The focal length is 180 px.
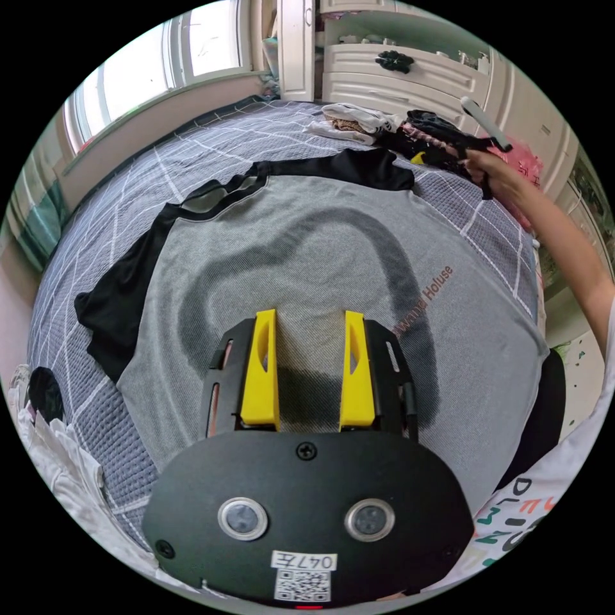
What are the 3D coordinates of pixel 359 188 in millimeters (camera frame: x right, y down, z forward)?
(106, -260, 318)

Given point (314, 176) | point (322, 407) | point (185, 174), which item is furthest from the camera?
point (185, 174)

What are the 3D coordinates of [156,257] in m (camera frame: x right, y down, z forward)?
(-0.264, -0.094, 0.235)

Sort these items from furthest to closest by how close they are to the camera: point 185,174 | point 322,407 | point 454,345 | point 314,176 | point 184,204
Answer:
1. point 185,174
2. point 314,176
3. point 184,204
4. point 454,345
5. point 322,407

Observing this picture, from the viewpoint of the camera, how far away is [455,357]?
188mm

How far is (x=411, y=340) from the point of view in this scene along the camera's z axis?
200mm

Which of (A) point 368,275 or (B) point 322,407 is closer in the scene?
(B) point 322,407

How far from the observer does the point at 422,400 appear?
6.64 inches

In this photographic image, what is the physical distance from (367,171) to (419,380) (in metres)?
0.429

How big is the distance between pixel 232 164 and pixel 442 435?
75.3 centimetres

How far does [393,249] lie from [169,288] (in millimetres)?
348

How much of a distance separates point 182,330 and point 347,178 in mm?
420

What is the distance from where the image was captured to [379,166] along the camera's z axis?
33.0 cm

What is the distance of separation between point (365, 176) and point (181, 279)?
0.418 m

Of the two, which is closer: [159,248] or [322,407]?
[322,407]

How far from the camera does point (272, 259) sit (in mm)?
243

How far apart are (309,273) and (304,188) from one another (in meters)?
0.219

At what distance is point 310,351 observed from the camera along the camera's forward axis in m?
0.193

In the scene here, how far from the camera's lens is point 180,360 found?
17.9 cm

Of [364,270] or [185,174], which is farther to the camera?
[185,174]

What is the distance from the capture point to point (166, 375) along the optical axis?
0.553ft

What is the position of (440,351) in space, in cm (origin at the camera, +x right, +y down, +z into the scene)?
(16.9, 5.0, 19.3)

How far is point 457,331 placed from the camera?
0.664ft
